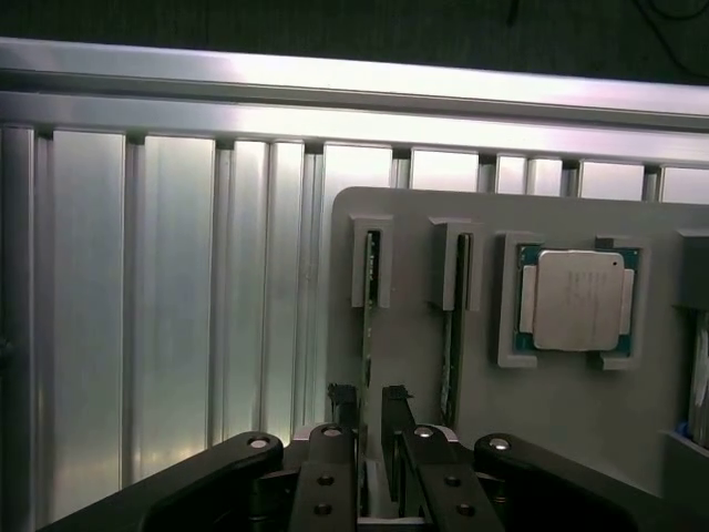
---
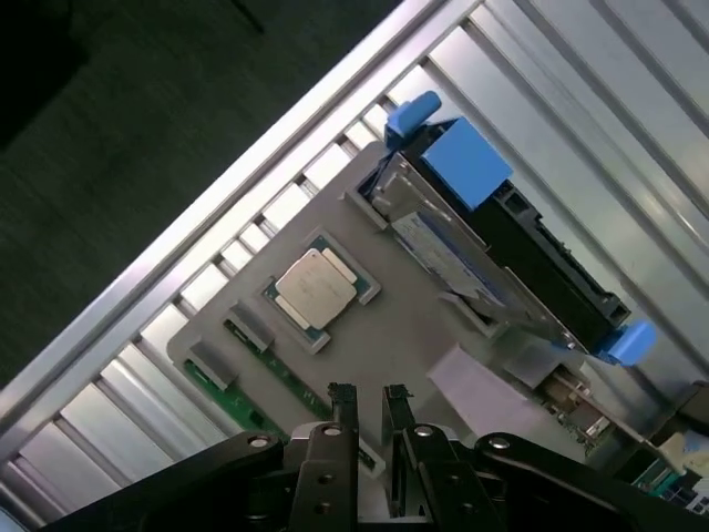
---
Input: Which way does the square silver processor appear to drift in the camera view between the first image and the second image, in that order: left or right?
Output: left
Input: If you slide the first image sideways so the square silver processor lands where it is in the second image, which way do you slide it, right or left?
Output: left
